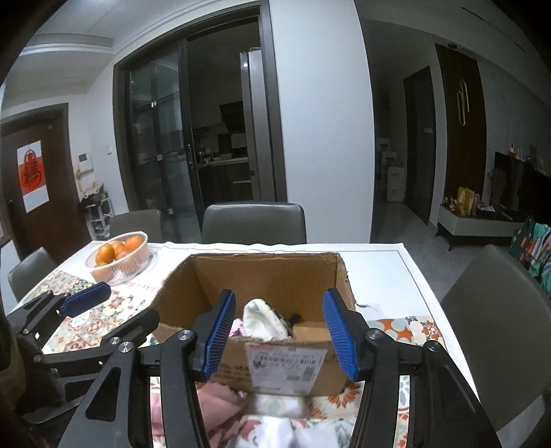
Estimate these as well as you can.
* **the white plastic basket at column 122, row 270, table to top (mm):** 58
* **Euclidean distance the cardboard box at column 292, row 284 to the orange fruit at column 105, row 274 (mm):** 559
